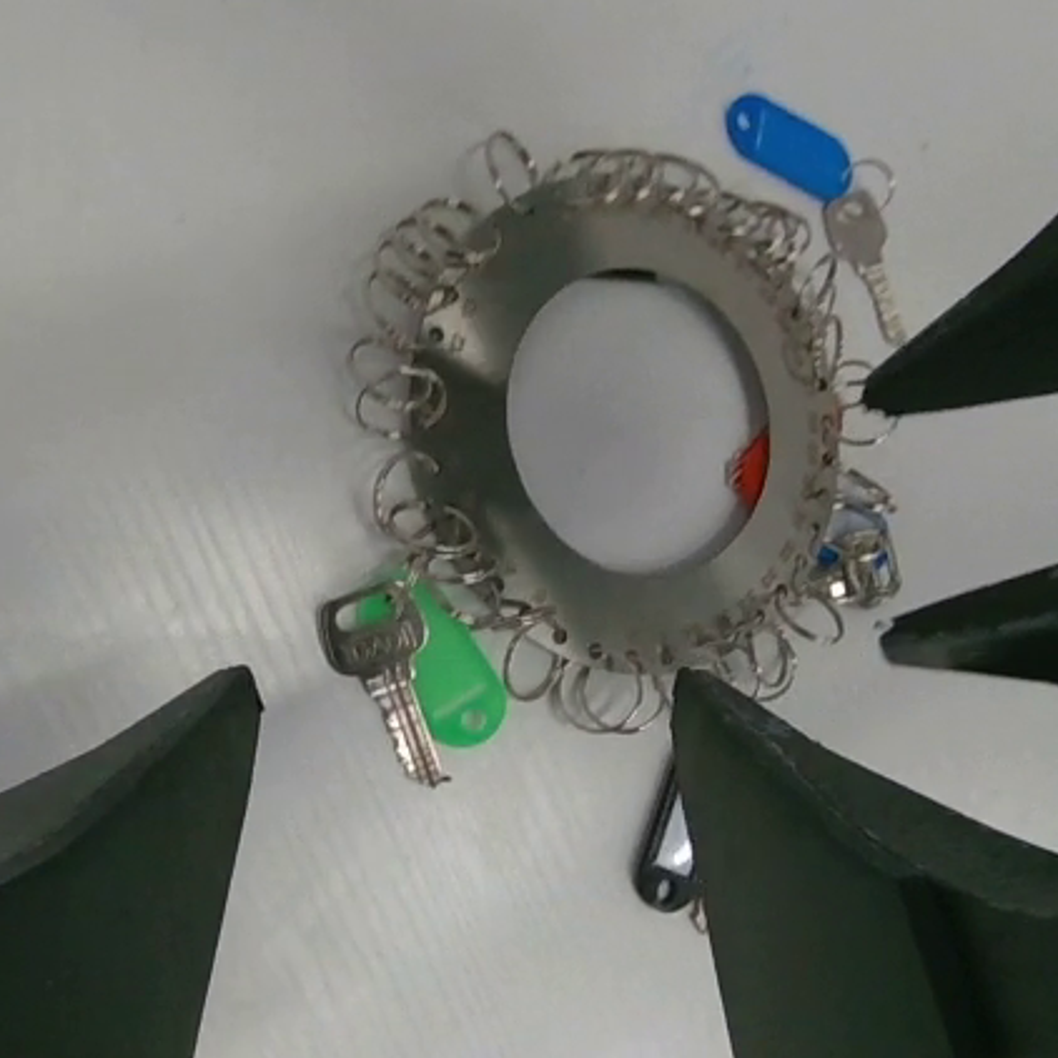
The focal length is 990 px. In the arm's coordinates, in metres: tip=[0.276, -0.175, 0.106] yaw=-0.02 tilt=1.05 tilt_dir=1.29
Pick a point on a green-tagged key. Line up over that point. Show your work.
Green-tagged key: at (457, 683)
Spot straight below the gripper: (304, 685)
Offset right in the image ≈ 0.038 m
Offset up in the image ≈ 0.001 m
Image right, in the arm's axes = (cos(yaw), sin(yaw)) = (cos(-0.02), sin(-0.02)) = (1.000, -0.020)
Image up, in the arm's axes = (-sin(yaw), cos(yaw)) = (0.020, 1.000)
Move = offset right × image right + offset up × image up = 0.038 × (1.000, -0.020) + 0.001 × (0.020, 1.000) = (0.038, 0.000) m
Goal = tip + move = (0.276, -0.175) + (0.038, 0.000) = (0.314, -0.175) m
Distance to move = √(0.038² + 0.000²) = 0.038 m
Lined up already (within 0.02 m)? 0.038 ≥ 0.02, so no
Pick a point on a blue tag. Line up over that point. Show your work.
Blue tag: at (775, 139)
Spot straight below the gripper: (304, 685)
Offset right in the image ≈ 0.141 m
Offset up in the image ≈ 0.166 m
Image right, in the arm's axes = (cos(yaw), sin(yaw)) = (cos(-0.02), sin(-0.02)) = (1.000, -0.020)
Image up, in the arm's axes = (-sin(yaw), cos(yaw)) = (0.020, 1.000)
Move = offset right × image right + offset up × image up = 0.141 × (1.000, -0.020) + 0.166 × (0.020, 1.000) = (0.144, 0.163) m
Goal = tip + move = (0.276, -0.175) + (0.144, 0.163) = (0.420, -0.012) m
Distance to move = √(0.144² + 0.163²) = 0.217 m
Lined up already (within 0.02 m)? 0.217 ≥ 0.02, so no
